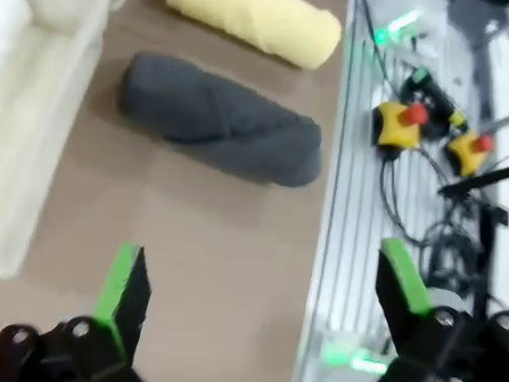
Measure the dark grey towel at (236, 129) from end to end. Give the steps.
True span: about 21.8 cm
Edge pixels: (123, 76), (319, 168)
Span in pixels = sqrt((319 - 123)^2 + (168 - 76)^2) = 217 px
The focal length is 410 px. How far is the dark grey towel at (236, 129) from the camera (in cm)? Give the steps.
Depth = focal length * true span / span in pixels = 410 * 21.8 / 217 = 41.2 cm
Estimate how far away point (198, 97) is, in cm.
38.6
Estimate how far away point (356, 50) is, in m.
0.841
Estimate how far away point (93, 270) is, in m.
0.371
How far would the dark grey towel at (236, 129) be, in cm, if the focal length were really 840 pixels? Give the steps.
Depth = focal length * true span / span in pixels = 840 * 21.8 / 217 = 84.4 cm
